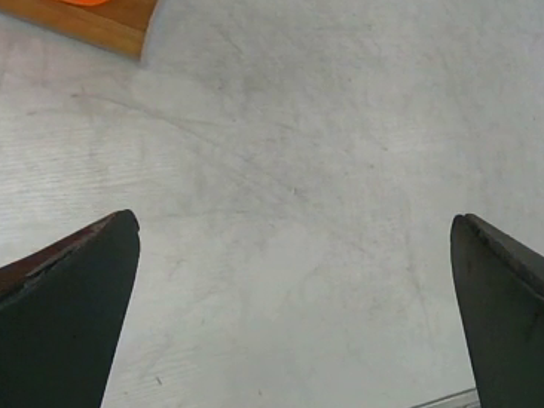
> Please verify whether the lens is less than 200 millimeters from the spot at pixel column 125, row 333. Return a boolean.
false
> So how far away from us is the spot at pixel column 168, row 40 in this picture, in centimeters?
43.4 centimeters
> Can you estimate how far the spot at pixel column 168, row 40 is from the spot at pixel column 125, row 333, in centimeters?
21.1 centimeters
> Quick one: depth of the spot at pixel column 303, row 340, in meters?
0.445 meters
